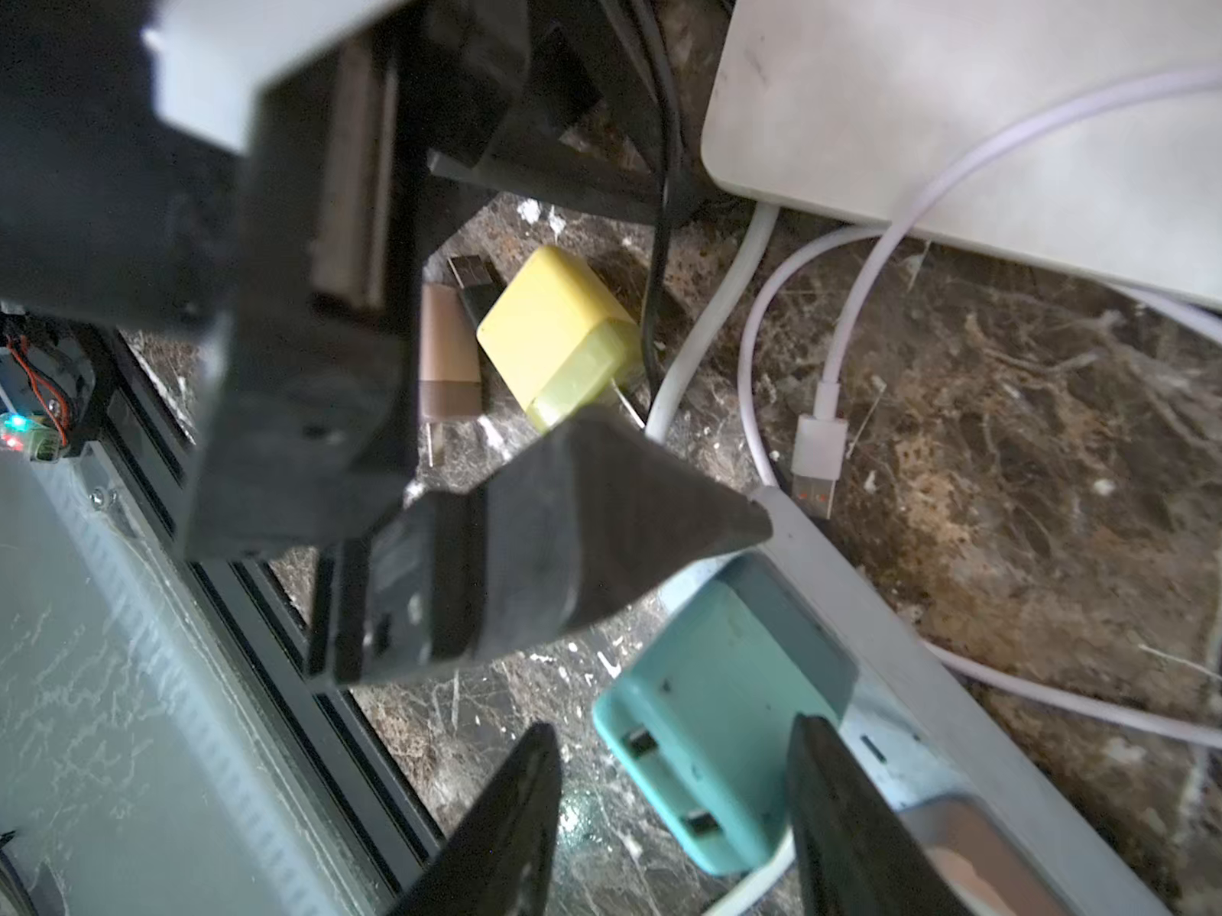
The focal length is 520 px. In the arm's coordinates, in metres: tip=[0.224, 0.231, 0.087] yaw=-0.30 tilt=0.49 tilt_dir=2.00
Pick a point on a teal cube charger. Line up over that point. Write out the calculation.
Teal cube charger: pixel (696, 713)
Where the gripper would land: (677, 749)
Offset right in the image ≈ 0.003 m
Offset up in the image ≈ 0.005 m
Image right, in the arm's axes = (cos(yaw), sin(yaw)) = (cos(-0.30), sin(-0.30)) = (0.955, -0.296)
Image up, in the arm's axes = (-sin(yaw), cos(yaw)) = (0.296, 0.955)
Move = offset right × image right + offset up × image up = 0.003 × (0.955, -0.296) + 0.005 × (0.296, 0.955) = (0.004, 0.004) m
Target = tip + move = (0.224, 0.231) + (0.004, 0.004) = (0.228, 0.235) m
Distance to move = √(0.004² + 0.004²) = 0.006 m
Lined up to begin with (within 0.02 m)? 0.006 < 0.02, so yes
